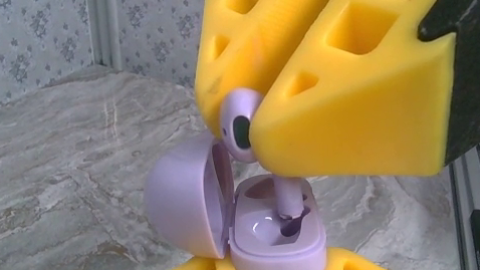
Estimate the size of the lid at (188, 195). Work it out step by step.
Real span ≈ 2.3 cm
Edge pixels: (184, 249), (193, 138)
Apparent span = √((193 − 184)² + (249 − 138)²) = 111 px
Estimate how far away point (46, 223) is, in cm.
42.7
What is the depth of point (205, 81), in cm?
7.4
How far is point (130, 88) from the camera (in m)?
0.726
